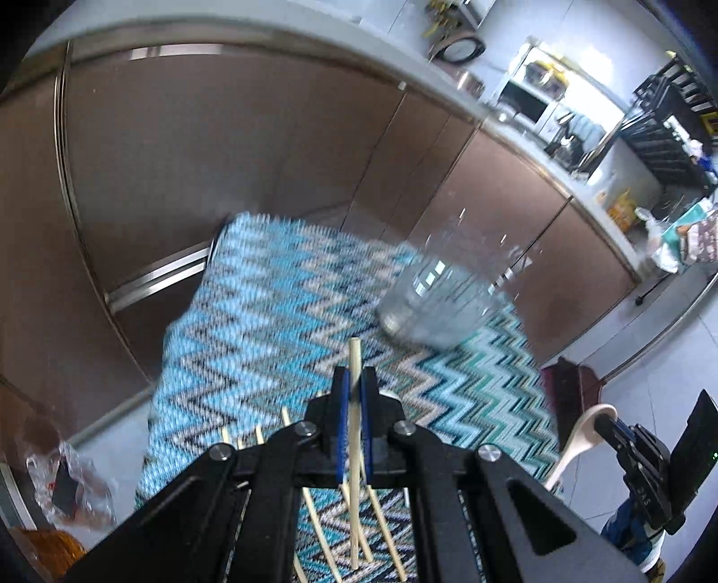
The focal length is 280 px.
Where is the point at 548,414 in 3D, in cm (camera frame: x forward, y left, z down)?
(38.9, -35.8, 20.8)

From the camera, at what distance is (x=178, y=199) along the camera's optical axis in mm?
284

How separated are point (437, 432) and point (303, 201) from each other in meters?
0.46

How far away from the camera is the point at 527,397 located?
1.294 feet

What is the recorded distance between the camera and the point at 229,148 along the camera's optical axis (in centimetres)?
28.8

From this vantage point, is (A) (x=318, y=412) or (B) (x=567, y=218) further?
(B) (x=567, y=218)

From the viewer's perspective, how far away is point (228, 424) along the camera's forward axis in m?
0.22

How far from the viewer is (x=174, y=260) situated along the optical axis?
13.81 inches

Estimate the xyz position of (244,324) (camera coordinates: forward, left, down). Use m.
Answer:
(0.298, 0.128, 0.025)

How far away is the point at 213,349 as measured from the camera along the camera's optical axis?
26.3cm

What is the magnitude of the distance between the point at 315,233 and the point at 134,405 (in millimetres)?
611

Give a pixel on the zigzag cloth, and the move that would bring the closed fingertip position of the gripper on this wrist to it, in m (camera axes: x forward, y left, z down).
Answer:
(269, 314), offset (0.188, 0.103, -0.020)

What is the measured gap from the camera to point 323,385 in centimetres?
29.1

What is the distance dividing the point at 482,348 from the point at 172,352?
44.6 cm

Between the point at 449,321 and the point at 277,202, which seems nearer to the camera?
the point at 449,321

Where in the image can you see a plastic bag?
(71, 485)

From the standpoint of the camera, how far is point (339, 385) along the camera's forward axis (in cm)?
10.2

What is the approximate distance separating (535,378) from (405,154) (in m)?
0.61

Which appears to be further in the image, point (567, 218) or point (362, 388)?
point (567, 218)

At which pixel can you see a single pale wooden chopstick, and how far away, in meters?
(354,493), 0.113 meters
